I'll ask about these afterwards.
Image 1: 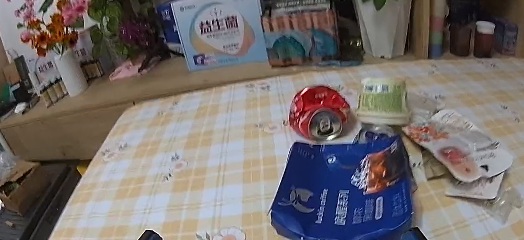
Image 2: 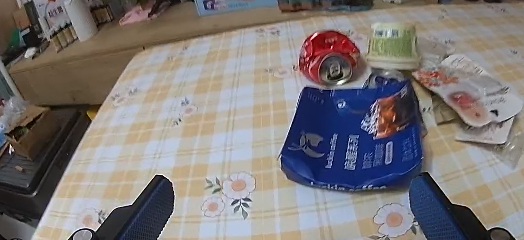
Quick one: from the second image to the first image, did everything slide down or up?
down
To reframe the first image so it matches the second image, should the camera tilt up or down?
down
